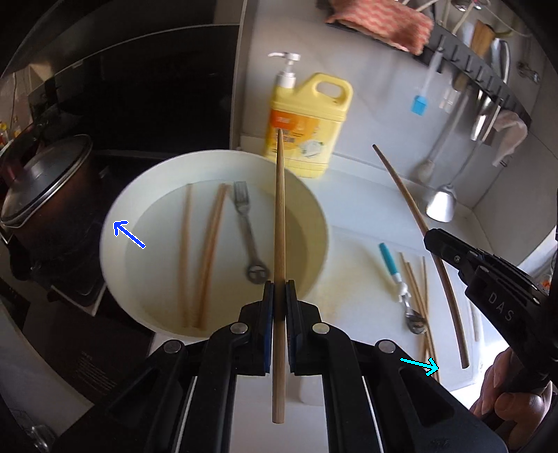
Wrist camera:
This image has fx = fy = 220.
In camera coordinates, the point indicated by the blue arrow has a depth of 0.225 meters.
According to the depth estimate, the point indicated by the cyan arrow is 0.211 meters from the camera.
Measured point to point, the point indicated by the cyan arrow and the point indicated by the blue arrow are 0.512 meters apart.
